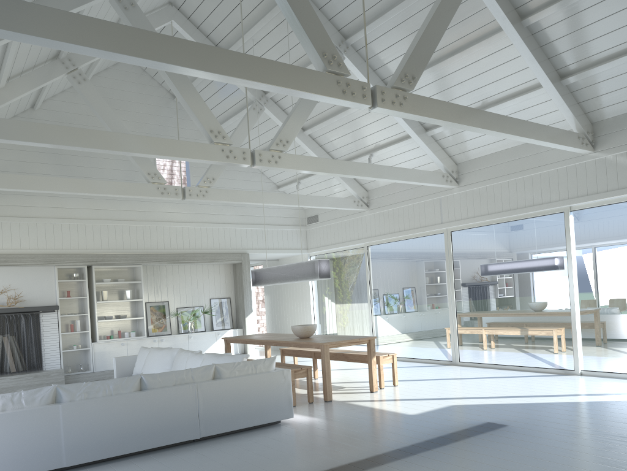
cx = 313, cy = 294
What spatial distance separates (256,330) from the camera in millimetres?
15631

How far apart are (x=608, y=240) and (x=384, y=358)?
135 inches

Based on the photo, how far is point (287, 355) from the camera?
31.4 ft

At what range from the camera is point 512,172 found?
839 centimetres

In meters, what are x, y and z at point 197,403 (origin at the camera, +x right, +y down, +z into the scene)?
(-1.12, 1.05, 5.23)

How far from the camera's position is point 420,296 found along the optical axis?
1012 cm

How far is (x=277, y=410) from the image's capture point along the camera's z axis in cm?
574

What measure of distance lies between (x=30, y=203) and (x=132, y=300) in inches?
97.9

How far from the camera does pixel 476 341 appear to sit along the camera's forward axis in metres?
9.15

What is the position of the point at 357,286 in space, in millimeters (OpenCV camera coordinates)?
(947, -175, 11671)

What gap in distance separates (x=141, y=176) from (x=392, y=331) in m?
5.87

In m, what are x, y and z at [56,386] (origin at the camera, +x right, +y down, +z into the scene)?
(-2.20, 0.78, 4.62)

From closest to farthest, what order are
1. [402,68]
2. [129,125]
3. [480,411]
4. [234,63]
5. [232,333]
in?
1. [234,63]
2. [402,68]
3. [480,411]
4. [129,125]
5. [232,333]

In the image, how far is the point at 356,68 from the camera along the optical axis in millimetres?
8024

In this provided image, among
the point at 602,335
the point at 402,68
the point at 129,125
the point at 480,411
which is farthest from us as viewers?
the point at 129,125

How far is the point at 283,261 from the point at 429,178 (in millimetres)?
5850

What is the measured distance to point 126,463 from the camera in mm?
4727

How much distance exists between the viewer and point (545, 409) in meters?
5.75

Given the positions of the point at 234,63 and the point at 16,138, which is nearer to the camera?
the point at 234,63

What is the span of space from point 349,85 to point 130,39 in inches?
76.5

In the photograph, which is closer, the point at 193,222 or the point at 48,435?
the point at 48,435

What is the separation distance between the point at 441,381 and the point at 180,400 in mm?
4193

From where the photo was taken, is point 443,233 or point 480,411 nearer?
point 480,411
